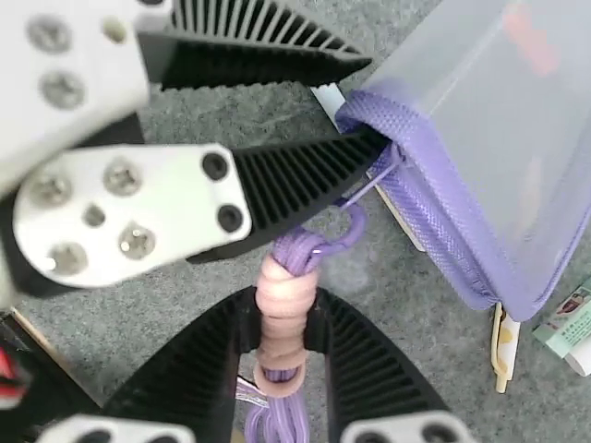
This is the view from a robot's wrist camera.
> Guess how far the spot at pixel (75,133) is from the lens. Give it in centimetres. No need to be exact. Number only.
6
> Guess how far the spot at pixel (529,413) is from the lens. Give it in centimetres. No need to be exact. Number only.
28
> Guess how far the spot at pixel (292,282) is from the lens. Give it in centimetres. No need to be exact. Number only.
11
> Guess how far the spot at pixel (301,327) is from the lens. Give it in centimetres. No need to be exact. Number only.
12
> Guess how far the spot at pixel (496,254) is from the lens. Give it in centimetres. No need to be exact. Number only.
15
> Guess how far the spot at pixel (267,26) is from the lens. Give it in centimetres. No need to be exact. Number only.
11
